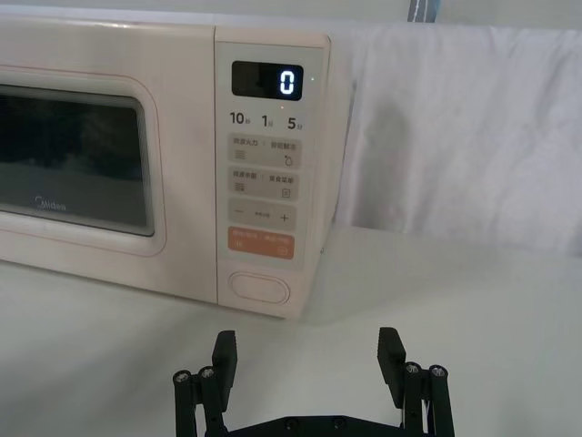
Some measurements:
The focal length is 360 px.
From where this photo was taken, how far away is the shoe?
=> No shoe visible
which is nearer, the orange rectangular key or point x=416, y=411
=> Point x=416, y=411
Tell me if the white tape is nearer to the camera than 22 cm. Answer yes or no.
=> No white tape in view
